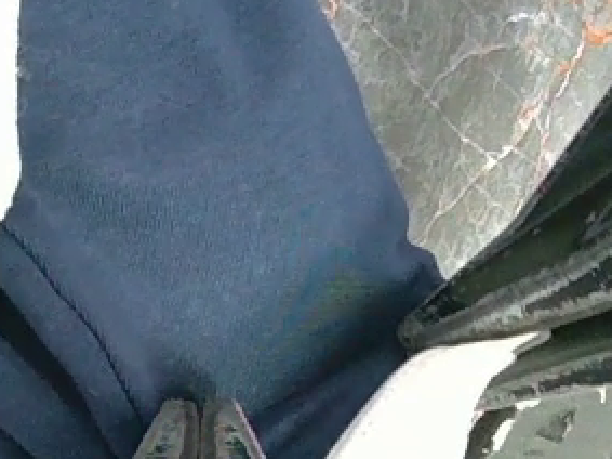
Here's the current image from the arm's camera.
In the actual world, pixel <50, 213> is how far from pixel <286, 215>? (in centimetres)
4.5 cm

What's the range from the camera to pixel <96, 260>? (in centimetres)
13.1 cm

Compare the depth of pixel <115, 442> and pixel <286, 215>; which is closer to the camera?
pixel <115, 442>

Give the 3D distance separating pixel <552, 159> and pixel <530, 321>. (in centimetres)
7.5 cm

How far off is pixel <530, 321> from whoever took this picture? (in centimetres)
15.1 cm

Please report how much more distance separates the camera from pixel <552, 159> than from pixel <59, 100>. (in centimetres)
9.1 cm

